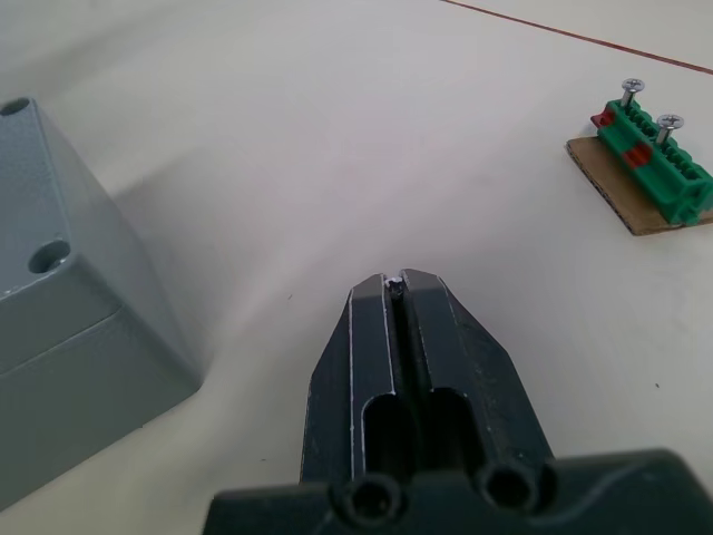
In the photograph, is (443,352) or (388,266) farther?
(388,266)

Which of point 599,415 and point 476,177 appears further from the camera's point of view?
point 476,177

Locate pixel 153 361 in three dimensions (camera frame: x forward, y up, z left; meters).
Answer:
(0.097, -0.022, 0.046)

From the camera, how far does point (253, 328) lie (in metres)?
0.116

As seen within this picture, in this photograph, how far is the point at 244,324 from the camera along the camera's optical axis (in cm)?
11.6

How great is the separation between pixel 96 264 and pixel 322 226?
0.070 meters

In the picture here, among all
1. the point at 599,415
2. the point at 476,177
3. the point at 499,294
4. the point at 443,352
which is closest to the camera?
the point at 443,352

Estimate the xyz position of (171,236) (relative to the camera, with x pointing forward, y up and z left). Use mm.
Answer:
(137, 9, 59)

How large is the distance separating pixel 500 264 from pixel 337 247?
0.156ft

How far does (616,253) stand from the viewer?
0.124 metres

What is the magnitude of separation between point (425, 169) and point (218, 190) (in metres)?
0.071

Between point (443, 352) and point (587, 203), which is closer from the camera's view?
point (443, 352)

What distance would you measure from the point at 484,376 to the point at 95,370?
0.077 meters

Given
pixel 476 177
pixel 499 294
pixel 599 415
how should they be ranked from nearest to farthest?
1. pixel 599 415
2. pixel 499 294
3. pixel 476 177

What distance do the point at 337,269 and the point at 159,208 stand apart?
6.7cm

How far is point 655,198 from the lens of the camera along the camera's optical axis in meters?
0.126

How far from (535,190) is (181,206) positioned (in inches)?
4.62

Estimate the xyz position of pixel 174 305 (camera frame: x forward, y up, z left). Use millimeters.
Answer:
(122, -11, 52)

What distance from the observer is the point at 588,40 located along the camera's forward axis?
19.6 cm

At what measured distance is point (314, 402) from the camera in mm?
67

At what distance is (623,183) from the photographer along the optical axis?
0.138 meters

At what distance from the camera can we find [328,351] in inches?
3.14

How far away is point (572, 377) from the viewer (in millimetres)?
101
